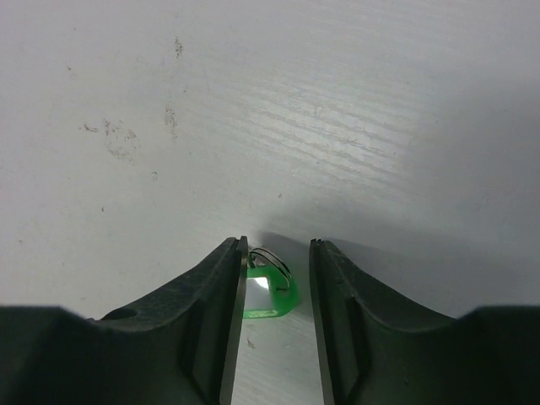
- How far back from the lens is the green key near <274, 291>?
1: 47.0 centimeters
2: 15.4 centimeters
3: 26.9 centimeters
- 2: 15.4 centimeters
- Need to know if the surface at <121, 318> is further from the camera than the surface at <245, 32>.
1: No
2: Yes
- 1: No
- The surface at <185, 291> is how far from the camera?
1: 9.0 centimeters
2: 19.4 centimeters
3: 13.2 centimeters
4: 6.1 centimeters
- 1: 9.0 centimeters
- Check if the surface at <415, 321> is closer to camera than the surface at <314, 241>.
1: Yes
2: No
- 1: Yes
- Work out how far the surface at <186, 306> is from the camera's viewpoint.
1: 7.8 centimeters
2: 16.7 centimeters
- 1: 7.8 centimeters
